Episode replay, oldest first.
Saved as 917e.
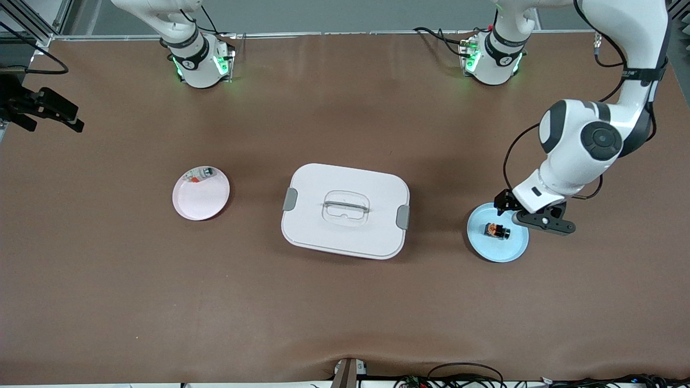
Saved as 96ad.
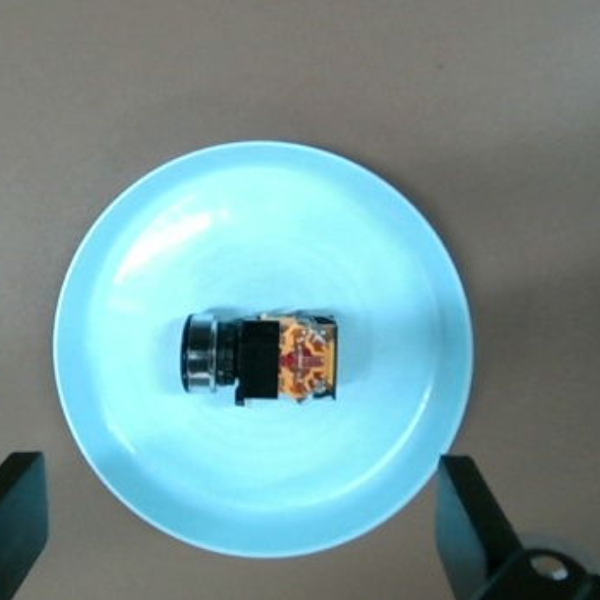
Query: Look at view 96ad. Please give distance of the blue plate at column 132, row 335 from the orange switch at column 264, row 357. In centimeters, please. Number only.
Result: 6.7
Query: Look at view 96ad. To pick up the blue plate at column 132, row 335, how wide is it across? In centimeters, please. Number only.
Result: 18.6
